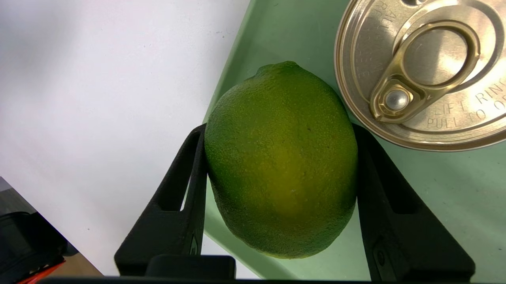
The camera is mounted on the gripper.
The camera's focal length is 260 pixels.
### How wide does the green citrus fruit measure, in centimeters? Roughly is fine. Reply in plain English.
roughly 6cm

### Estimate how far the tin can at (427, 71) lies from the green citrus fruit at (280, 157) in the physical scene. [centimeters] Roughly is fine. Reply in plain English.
Best guess: 5cm.

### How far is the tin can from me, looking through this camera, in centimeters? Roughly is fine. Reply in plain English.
Its depth is about 8cm.

